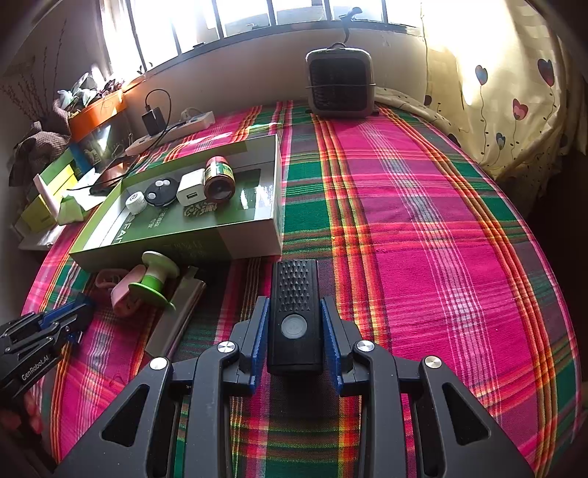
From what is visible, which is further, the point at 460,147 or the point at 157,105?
the point at 157,105

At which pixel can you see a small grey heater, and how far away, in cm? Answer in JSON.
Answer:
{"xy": [340, 83], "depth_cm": 29.4}

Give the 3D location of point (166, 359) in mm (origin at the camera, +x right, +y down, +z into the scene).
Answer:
(-45, 40, 64)

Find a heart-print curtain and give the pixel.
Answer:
[515, 110]

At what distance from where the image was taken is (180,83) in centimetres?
45.9

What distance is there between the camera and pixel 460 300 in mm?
116

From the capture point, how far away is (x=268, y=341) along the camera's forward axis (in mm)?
99

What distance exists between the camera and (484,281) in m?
0.119

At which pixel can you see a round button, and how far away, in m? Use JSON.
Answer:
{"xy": [294, 327], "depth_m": 0.101}

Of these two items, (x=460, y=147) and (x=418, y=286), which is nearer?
(x=418, y=286)

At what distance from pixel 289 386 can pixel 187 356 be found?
0.067 meters

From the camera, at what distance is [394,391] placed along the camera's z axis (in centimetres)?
5.2

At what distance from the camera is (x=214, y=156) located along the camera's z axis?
243 mm

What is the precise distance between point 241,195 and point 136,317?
0.151 m

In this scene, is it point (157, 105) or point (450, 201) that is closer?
point (450, 201)

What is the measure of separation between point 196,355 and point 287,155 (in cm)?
23.8

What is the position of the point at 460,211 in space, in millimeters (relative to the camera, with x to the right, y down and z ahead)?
(155, -32, 165)

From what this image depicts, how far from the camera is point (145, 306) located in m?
0.148

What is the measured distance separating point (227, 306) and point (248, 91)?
56.7cm

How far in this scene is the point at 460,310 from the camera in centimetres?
11.1
